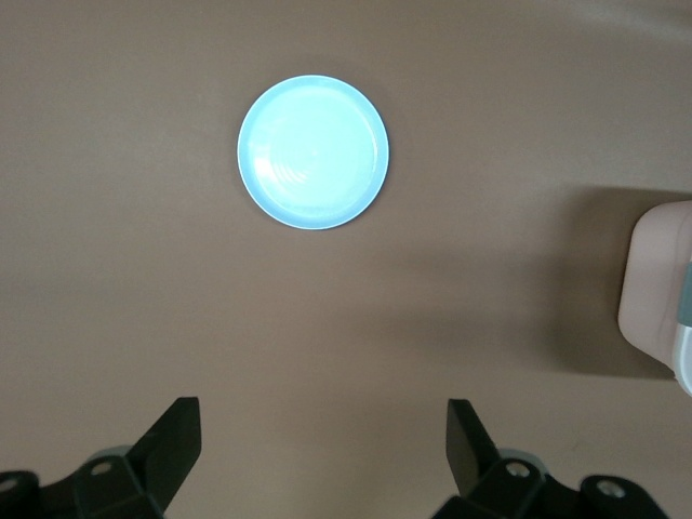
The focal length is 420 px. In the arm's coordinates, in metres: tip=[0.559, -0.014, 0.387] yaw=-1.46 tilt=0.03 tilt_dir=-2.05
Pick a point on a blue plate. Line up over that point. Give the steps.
Blue plate: pixel (314, 146)
Spot straight below the gripper: (333, 280)
Gap right in the picture ≈ -0.020 m
Gap up in the picture ≈ 0.171 m
Picture right, in the arm's axes = (cos(yaw), sin(yaw)) = (cos(-1.46), sin(-1.46)) = (0.111, -0.994)
Picture up, in the arm's axes = (-sin(yaw), cos(yaw)) = (0.994, 0.111)
Move = gap right × picture right + gap up × picture up = -0.020 × (0.111, -0.994) + 0.171 × (0.994, 0.111) = (0.168, 0.039) m
Target = tip + move = (0.559, -0.014) + (0.168, 0.039) = (0.727, 0.025) m
Length of the move = √(0.168² + 0.039²) = 0.172 m
Lined up to begin with (within 0.02 m)? 0.172 ≥ 0.02, so no
